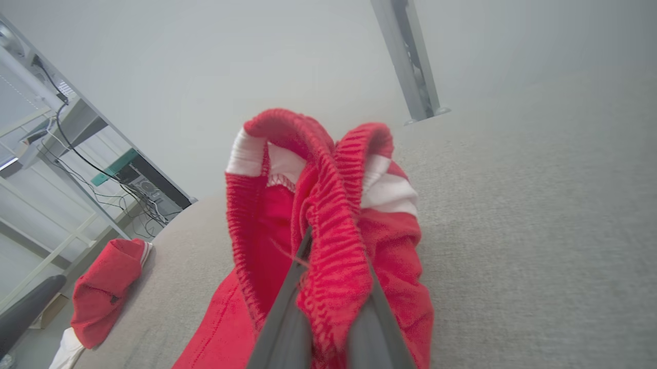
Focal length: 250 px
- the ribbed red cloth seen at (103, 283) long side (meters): 0.152
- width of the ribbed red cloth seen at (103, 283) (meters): 0.070
